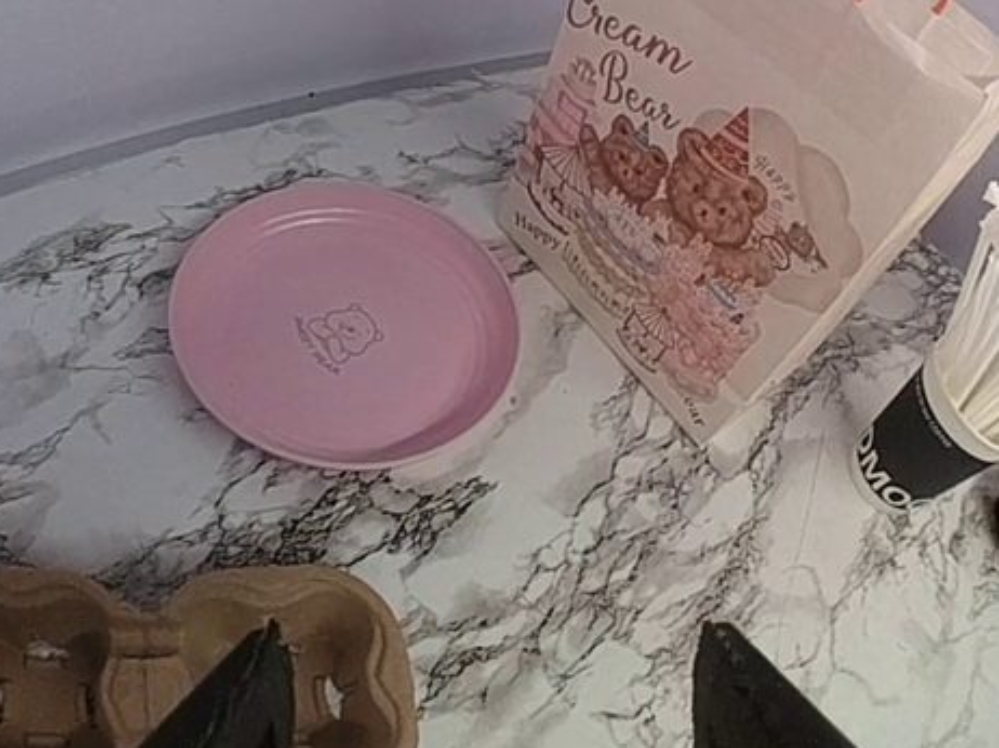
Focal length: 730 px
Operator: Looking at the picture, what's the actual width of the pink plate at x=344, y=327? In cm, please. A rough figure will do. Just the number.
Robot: 20
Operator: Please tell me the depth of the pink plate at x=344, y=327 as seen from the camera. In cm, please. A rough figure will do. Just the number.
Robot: 42
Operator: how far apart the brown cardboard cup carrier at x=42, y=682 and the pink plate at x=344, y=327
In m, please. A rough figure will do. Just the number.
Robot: 0.25
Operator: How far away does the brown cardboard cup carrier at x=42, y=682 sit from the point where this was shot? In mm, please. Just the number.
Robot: 252
